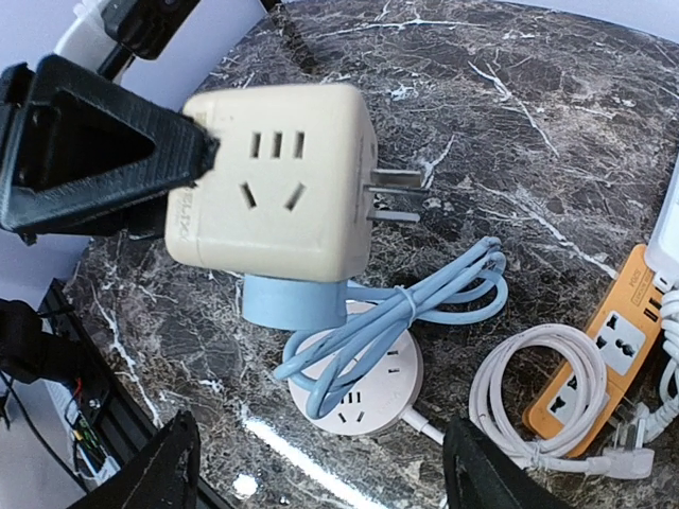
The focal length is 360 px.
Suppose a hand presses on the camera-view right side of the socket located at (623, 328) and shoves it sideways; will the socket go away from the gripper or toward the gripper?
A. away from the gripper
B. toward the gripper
B
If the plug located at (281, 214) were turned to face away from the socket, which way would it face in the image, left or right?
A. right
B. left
B
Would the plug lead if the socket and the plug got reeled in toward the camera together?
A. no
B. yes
B
